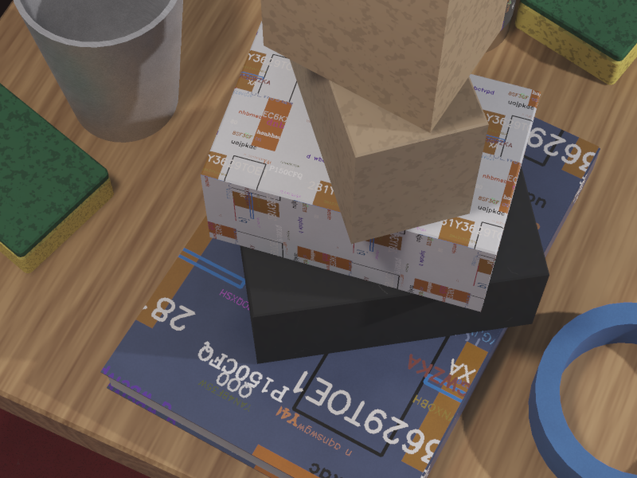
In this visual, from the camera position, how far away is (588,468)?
62.3 cm

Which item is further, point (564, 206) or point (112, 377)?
point (564, 206)

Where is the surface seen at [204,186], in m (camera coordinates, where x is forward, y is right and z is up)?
(0.571, -0.048, 0.022)

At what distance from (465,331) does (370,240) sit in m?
0.107

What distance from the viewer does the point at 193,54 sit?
0.756 m

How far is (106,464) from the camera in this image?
51.39 inches

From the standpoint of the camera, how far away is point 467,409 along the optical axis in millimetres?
661

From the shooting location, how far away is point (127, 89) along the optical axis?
674mm

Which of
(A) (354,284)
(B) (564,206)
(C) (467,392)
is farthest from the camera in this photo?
(B) (564,206)

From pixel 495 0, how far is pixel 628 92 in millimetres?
290

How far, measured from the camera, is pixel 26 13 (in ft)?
2.093

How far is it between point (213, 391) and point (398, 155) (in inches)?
7.77

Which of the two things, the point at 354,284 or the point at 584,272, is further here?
the point at 584,272

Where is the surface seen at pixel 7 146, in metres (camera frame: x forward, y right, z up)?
(0.699, -0.161, 0.048)

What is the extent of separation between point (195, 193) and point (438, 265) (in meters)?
0.189

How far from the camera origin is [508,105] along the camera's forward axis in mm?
578

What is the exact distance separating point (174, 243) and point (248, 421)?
0.115 m

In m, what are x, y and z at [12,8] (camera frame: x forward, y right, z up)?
(0.770, -0.174, 0.131)

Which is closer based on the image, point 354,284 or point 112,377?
point 354,284

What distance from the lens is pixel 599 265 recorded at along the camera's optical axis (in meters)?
0.697

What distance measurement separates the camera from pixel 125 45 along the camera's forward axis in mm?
633

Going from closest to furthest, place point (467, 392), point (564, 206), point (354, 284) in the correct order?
point (354, 284) → point (467, 392) → point (564, 206)

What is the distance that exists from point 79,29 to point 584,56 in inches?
10.80
